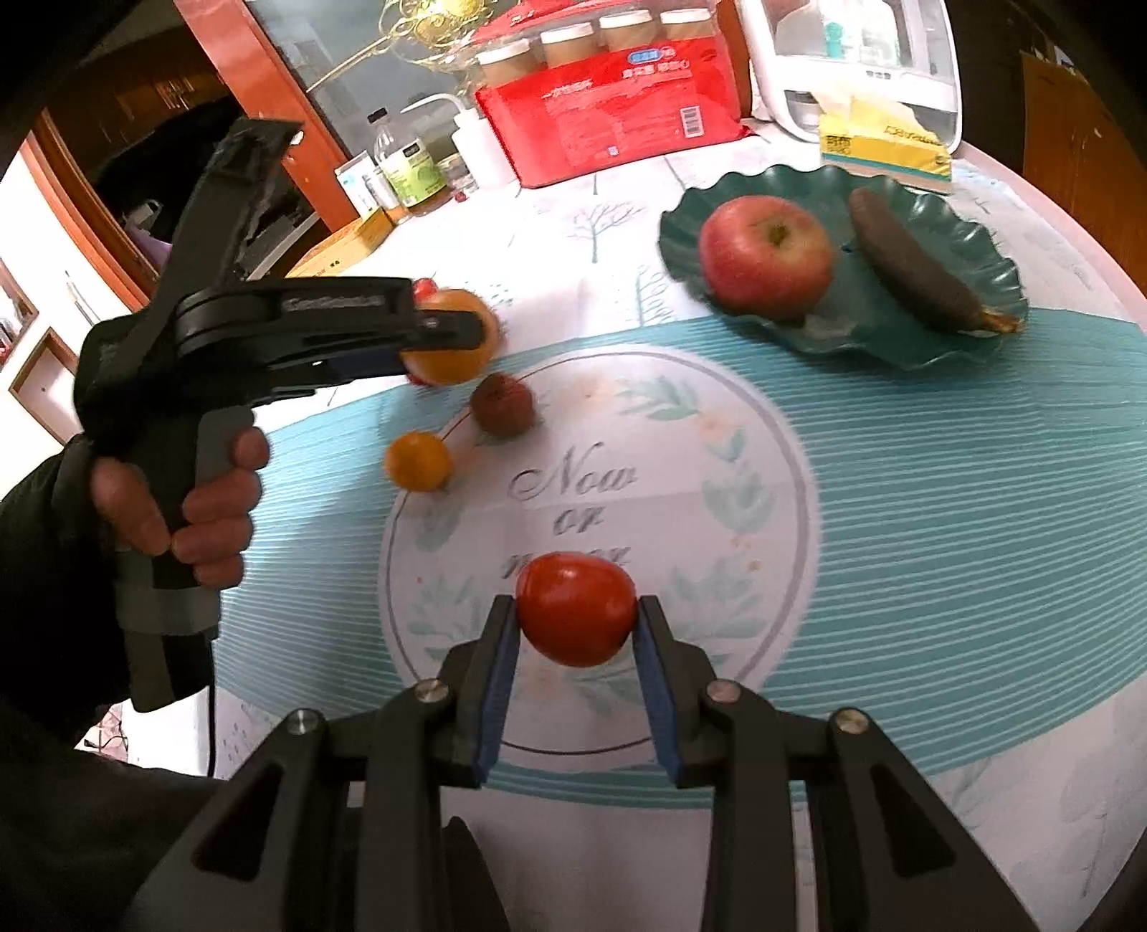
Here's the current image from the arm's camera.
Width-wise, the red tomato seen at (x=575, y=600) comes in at 3.1 cm.
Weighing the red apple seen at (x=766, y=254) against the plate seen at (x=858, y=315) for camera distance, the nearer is the red apple.
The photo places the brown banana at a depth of 15.0 cm.
